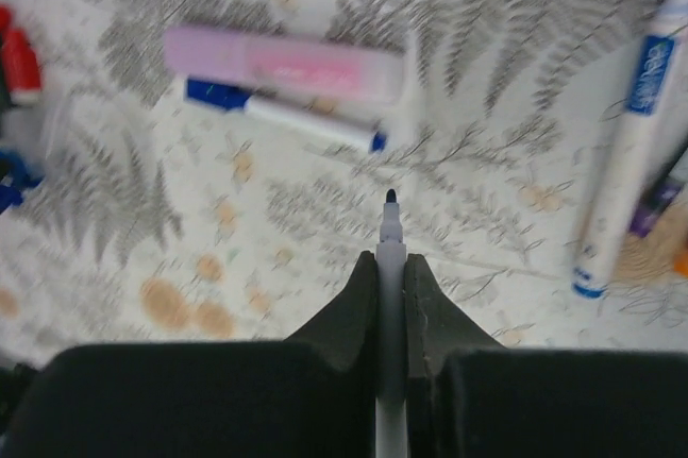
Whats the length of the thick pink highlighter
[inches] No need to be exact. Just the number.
5
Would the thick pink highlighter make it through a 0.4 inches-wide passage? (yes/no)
no
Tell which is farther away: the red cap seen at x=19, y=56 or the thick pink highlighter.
red cap
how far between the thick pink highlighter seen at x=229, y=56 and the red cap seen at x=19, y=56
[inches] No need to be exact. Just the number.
6
